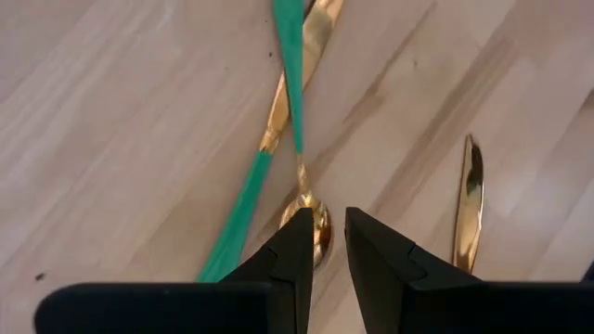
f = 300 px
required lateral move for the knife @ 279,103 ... left
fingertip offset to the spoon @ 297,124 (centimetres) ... left by 1.2; up by 2.1; forward by 7.6
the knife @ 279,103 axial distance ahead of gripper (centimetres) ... 7.8
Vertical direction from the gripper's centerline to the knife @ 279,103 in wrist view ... up
